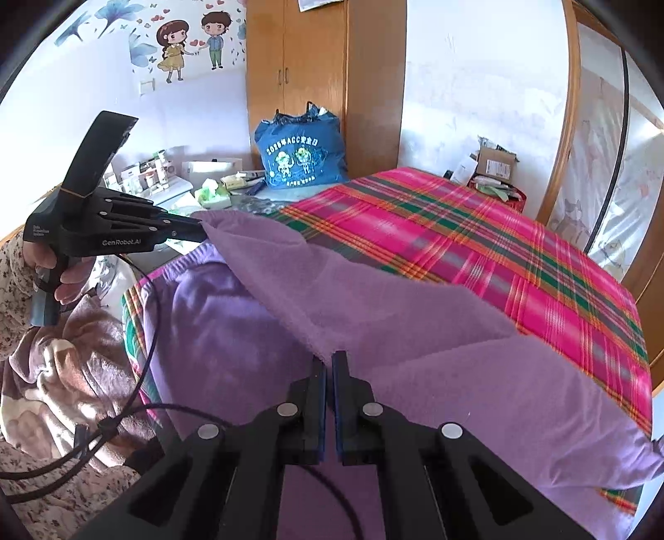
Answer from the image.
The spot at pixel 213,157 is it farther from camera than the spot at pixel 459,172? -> Yes
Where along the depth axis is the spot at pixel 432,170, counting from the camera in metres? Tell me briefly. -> About 1.323 metres.
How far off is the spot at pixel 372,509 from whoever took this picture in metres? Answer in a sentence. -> I'd say 0.117 metres.
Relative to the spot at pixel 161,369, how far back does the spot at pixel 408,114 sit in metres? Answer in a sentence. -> The spot at pixel 408,114 is farther by 1.017 metres.
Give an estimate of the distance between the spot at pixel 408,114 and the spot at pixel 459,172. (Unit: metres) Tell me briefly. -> Best guess: 0.504 metres.
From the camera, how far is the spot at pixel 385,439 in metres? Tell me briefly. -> Depth: 0.063 metres.
